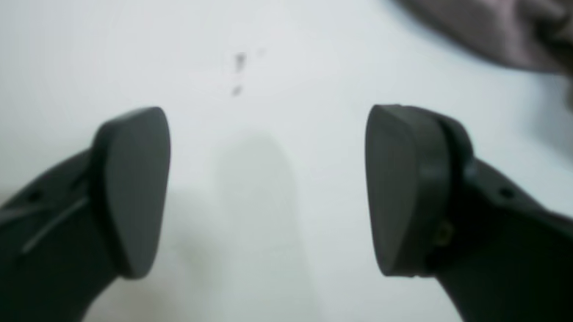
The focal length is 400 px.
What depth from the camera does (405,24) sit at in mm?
198

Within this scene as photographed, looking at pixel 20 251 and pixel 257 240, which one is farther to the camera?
pixel 257 240

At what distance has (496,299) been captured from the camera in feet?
0.237

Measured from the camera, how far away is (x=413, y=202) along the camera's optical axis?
78 millimetres

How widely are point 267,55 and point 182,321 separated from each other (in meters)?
0.128

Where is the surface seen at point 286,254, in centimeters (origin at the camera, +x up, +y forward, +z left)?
(-3.9, 16.8, 0.0)

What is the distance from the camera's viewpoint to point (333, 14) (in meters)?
0.203

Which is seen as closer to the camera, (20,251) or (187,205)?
(20,251)

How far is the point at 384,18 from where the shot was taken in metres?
0.200

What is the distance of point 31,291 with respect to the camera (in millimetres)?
66

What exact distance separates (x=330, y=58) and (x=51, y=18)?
0.155 metres

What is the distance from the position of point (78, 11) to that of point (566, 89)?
0.825 feet

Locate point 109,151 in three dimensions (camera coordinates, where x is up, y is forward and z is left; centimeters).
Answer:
(0.2, 7.9, 3.5)

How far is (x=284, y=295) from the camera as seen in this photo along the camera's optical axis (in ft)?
0.535

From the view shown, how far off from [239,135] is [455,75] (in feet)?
0.345

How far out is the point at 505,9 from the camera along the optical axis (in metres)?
0.192

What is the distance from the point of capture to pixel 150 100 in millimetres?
195

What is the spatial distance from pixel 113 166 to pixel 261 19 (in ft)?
0.482

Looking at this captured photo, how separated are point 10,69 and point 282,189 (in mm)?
160

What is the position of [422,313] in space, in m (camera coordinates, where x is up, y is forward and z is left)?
(-0.060, 0.160, -0.054)

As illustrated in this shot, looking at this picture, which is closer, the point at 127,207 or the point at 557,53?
the point at 127,207
